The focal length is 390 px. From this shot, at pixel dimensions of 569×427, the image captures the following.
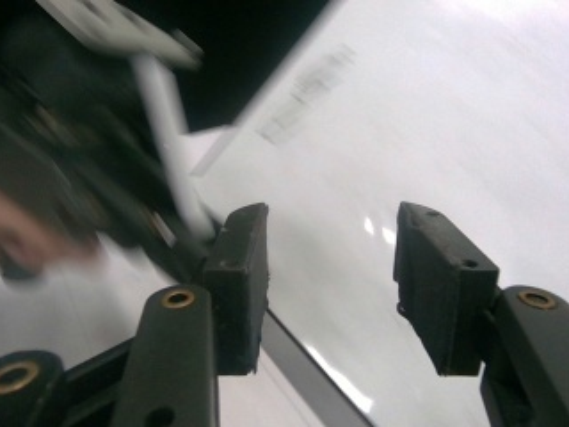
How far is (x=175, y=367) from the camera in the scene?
0.182ft

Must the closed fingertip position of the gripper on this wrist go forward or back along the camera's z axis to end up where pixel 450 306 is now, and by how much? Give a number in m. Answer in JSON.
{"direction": "back", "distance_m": 0.036}

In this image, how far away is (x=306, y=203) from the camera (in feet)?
0.971

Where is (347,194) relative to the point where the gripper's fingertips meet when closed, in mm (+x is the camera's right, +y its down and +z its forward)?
(33, -20, 168)

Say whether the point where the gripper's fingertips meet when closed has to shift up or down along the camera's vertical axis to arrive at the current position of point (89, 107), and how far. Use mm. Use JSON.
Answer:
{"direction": "up", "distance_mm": 49}

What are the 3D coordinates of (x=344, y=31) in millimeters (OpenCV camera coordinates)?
(57, -173, 363)

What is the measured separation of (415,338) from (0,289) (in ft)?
1.068

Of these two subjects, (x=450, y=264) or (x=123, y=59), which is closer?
(x=450, y=264)

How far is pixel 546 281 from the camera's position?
0.628 feet

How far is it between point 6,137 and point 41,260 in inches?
2.46

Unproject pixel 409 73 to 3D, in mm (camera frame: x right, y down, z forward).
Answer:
(99, -110, 299)

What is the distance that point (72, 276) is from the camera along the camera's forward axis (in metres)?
0.339

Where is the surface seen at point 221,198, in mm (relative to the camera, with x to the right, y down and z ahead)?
(-56, -14, 350)

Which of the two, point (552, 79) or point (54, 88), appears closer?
point (54, 88)

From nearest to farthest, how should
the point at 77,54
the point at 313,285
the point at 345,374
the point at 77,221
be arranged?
1. the point at 77,54
2. the point at 77,221
3. the point at 345,374
4. the point at 313,285

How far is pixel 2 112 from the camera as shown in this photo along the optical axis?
15.8 cm

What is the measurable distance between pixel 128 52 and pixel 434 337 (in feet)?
0.466

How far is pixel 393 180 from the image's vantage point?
0.265 meters

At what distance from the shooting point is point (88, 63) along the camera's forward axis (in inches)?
5.89

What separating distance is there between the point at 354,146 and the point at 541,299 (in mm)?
237

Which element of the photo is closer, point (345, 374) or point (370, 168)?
point (345, 374)

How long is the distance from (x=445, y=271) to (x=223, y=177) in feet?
0.993

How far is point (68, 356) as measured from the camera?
27.4 cm

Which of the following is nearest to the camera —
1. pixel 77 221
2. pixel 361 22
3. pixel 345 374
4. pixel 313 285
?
pixel 77 221

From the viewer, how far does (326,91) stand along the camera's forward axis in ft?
1.115

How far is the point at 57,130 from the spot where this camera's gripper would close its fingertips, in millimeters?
120

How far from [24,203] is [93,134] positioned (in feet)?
0.151
